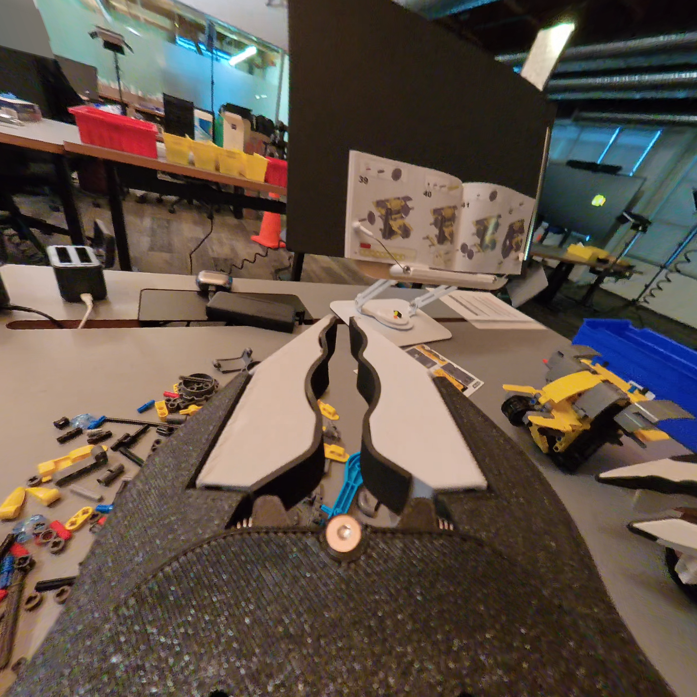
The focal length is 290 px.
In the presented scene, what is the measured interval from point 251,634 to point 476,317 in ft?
2.569

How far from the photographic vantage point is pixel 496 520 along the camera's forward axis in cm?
5.8

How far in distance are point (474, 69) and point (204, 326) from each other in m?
0.516

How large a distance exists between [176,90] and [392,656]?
633.7 cm

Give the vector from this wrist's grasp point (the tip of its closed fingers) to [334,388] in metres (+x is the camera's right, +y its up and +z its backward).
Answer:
(-0.019, -0.066, -0.228)

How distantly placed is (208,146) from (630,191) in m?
6.187

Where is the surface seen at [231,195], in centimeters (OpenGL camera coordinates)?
(-58.9, 76.8, -146.8)

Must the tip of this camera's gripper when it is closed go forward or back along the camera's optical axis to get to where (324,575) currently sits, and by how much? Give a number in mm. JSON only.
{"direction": "back", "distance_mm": 106}

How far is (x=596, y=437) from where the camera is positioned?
0.330m

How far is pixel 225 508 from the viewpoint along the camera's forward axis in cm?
5.9

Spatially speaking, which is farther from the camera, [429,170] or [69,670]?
[429,170]

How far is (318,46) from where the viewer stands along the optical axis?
31.6 cm

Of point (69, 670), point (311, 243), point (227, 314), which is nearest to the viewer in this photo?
point (69, 670)

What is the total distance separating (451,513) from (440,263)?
1.405 ft

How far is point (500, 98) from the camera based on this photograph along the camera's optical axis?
432mm

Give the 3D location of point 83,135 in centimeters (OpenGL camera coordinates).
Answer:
(-102.8, 82.7, -113.5)

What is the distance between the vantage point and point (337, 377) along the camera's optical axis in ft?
1.313

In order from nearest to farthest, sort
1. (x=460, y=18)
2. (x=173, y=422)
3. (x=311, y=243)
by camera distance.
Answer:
(x=173, y=422), (x=311, y=243), (x=460, y=18)

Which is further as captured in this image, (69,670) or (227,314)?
(227,314)

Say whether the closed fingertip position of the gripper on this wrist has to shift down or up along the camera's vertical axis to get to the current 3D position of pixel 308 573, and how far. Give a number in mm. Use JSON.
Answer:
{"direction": "down", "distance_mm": 51}

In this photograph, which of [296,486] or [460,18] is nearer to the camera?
[296,486]

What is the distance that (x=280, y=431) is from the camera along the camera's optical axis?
76 millimetres

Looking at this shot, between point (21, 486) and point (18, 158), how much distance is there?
5.309ft

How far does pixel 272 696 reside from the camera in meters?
0.036

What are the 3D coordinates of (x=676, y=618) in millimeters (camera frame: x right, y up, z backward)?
(277, -228, -247)

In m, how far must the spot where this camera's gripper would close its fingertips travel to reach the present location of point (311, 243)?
0.238

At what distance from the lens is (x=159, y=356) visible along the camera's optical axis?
1.136ft
